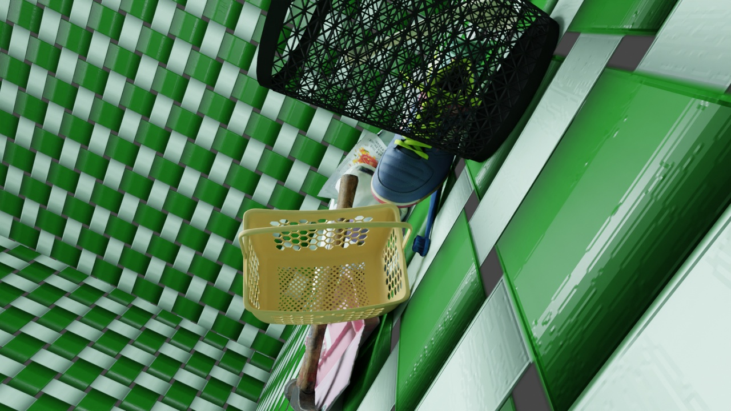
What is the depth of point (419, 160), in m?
0.636
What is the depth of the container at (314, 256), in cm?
60.2
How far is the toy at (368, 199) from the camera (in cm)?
94.2
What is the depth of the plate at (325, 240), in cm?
122.5
